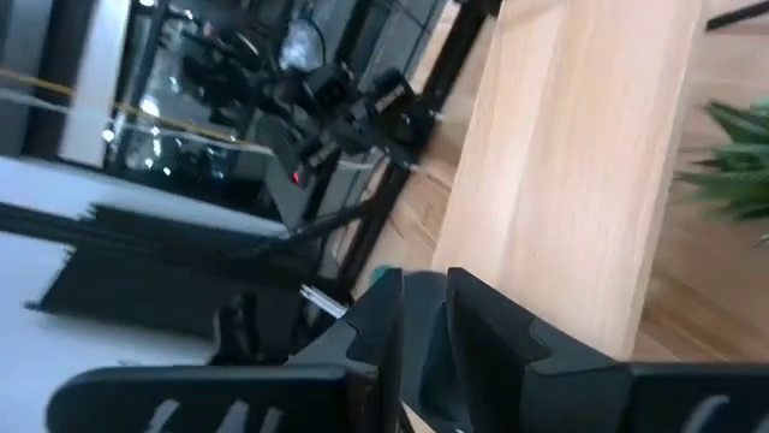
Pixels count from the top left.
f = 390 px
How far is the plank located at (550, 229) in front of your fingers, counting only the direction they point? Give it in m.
0.168
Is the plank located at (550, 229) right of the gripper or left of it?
right
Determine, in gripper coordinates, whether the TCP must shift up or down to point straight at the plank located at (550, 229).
down
